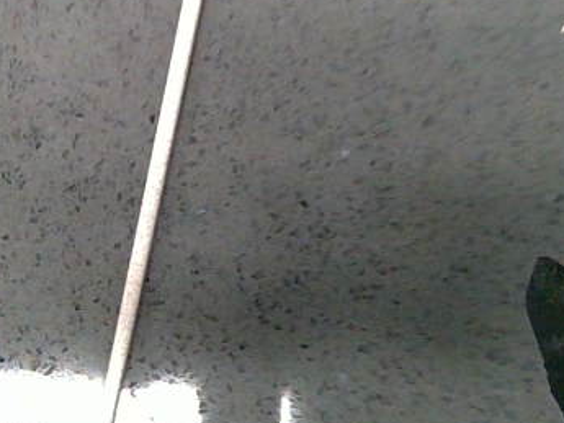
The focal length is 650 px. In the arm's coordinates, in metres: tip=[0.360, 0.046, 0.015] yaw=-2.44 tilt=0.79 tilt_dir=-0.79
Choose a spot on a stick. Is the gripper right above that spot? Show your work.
Stick: pixel (161, 162)
Going straight down, the gripper lands at: (240, 291)
Gap right in the image ≈ -0.028 m
Gap up in the image ≈ 0.043 m
Image right, in the arm's axes = (cos(yaw), sin(yaw)) = (cos(-2.44), sin(-2.44)) = (-0.764, -0.645)
Image up, in the arm's axes = (-sin(yaw), cos(yaw)) = (0.645, -0.764)
Move = gap right * image right + gap up * image up = -0.028 * (-0.764, -0.645) + 0.043 * (0.645, -0.764) = (0.049, -0.015) m
Goal = tip + move = (0.360, 0.046) + (0.049, -0.015) = (0.409, 0.031) m
Distance to move = sqrt(0.049^2 + (-0.015)^2) = 0.051 m
Lined up (within 0.02 m)? 0.051 >= 0.02, so no
